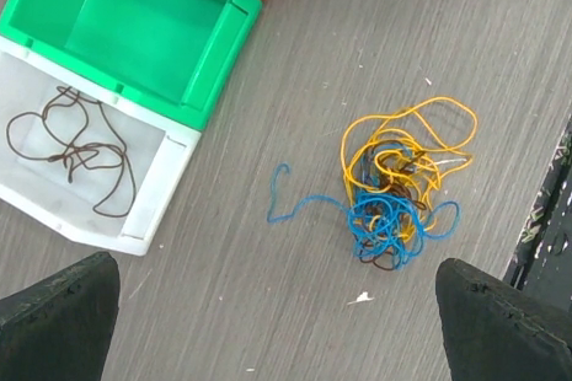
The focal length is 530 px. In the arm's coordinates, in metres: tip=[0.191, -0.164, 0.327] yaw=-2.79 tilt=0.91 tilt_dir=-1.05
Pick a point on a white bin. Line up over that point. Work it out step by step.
White bin: at (17, 78)
Spot straight below the gripper: (353, 227)
Offset right in the image ≈ -0.289 m
Offset up in the image ≈ 0.129 m
Image right, in the arm's axes = (cos(yaw), sin(yaw)) = (cos(-2.79), sin(-2.79)) = (-0.939, -0.344)
Image up, in the arm's axes = (-sin(yaw), cos(yaw)) = (0.344, -0.939)
Move = offset right · image right + offset up · image up = -0.289 · (-0.939, -0.344) + 0.129 · (0.344, -0.939) = (0.316, -0.022) m
New position = tip + move = (0.191, -0.164) + (0.316, -0.022) = (0.507, -0.186) m
Distance to move = √(0.316² + (-0.022)²) = 0.317 m
Lined up already (within 0.02 m)? 0.317 ≥ 0.02, so no
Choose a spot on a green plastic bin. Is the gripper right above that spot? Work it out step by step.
Green plastic bin: at (122, 7)
Spot straight below the gripper: (353, 227)
Offset right in the image ≈ -0.215 m
Offset up in the image ≈ 0.201 m
Image right, in the arm's axes = (cos(yaw), sin(yaw)) = (cos(-2.79), sin(-2.79)) = (-0.939, -0.344)
Image up, in the arm's axes = (-sin(yaw), cos(yaw)) = (0.344, -0.939)
Move = offset right · image right + offset up · image up = -0.215 · (-0.939, -0.344) + 0.201 · (0.344, -0.939) = (0.271, -0.115) m
New position = tip + move = (0.191, -0.164) + (0.271, -0.115) = (0.462, -0.279) m
Distance to move = √(0.271² + (-0.115)²) = 0.294 m
Lined up (within 0.02 m)? 0.294 ≥ 0.02, so no
